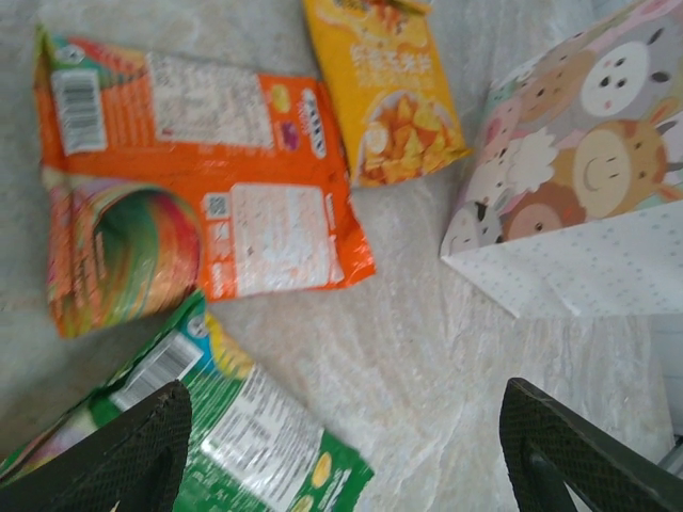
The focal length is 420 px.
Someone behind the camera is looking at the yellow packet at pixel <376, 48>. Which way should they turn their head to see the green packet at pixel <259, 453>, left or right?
Left.
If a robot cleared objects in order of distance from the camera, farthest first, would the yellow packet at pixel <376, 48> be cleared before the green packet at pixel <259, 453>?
Yes.
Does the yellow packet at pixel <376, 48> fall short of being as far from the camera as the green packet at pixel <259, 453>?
No.
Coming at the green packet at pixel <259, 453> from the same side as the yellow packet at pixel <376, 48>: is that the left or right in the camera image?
Right.
